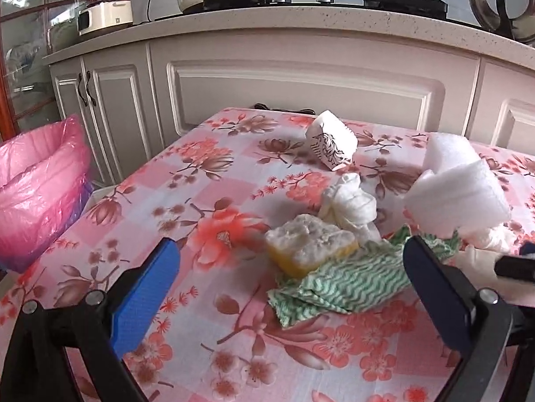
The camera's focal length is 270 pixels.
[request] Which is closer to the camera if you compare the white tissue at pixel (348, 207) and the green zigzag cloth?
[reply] green zigzag cloth
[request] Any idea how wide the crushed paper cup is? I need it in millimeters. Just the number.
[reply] 69
